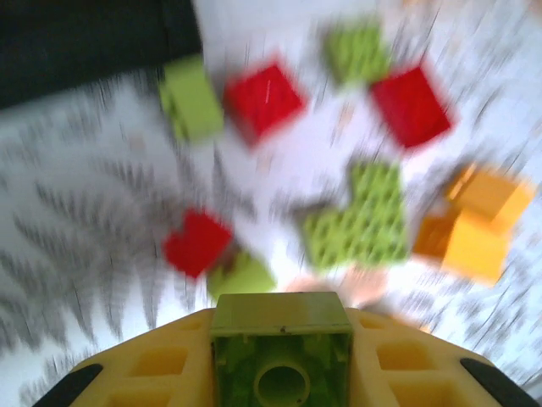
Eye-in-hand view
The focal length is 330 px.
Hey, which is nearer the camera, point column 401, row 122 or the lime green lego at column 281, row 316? The lime green lego at column 281, row 316
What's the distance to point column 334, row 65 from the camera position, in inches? Approximately 7.9 in
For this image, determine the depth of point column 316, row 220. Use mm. Approximately 184 mm
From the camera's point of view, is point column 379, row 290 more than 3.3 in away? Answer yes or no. Yes
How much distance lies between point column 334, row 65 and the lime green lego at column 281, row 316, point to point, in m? Approximately 0.169 m
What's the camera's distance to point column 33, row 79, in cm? Approximately 14.5 cm
